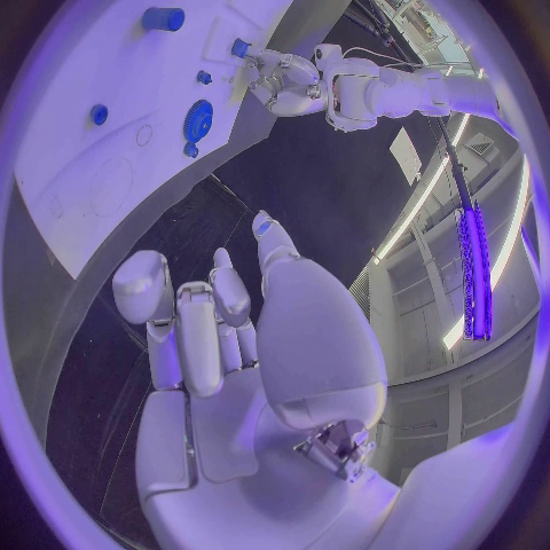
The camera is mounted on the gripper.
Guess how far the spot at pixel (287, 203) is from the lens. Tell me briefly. The spot at pixel (287, 203) sits about 89.7 centimeters away.
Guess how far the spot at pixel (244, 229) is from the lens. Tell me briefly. The spot at pixel (244, 229) sits about 88.6 centimeters away.
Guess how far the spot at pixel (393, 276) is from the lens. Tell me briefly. The spot at pixel (393, 276) sits about 230.1 centimeters away.
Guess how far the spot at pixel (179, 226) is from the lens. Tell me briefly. The spot at pixel (179, 226) sits about 67.1 centimeters away.
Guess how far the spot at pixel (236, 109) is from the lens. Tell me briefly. The spot at pixel (236, 109) sits about 26.9 centimeters away.
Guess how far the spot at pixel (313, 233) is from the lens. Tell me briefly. The spot at pixel (313, 233) sits about 96.9 centimeters away.
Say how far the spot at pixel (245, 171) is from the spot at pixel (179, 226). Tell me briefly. They're about 44.9 centimeters apart.
